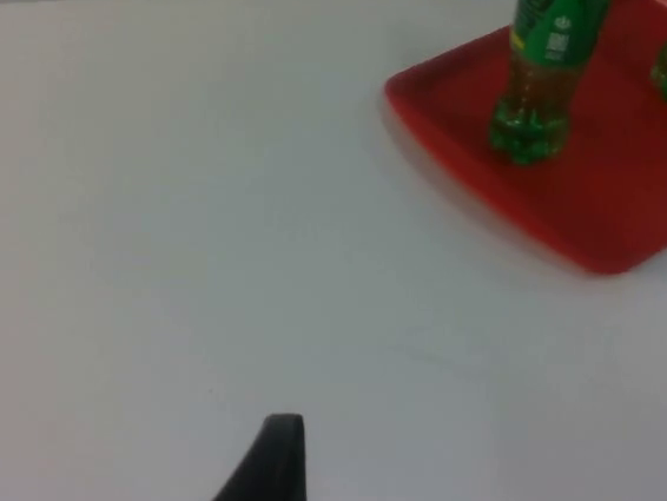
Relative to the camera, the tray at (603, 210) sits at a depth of 54.4 cm.
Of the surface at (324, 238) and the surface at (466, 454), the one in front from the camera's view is the surface at (466, 454).
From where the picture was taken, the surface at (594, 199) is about 55.1 cm away.
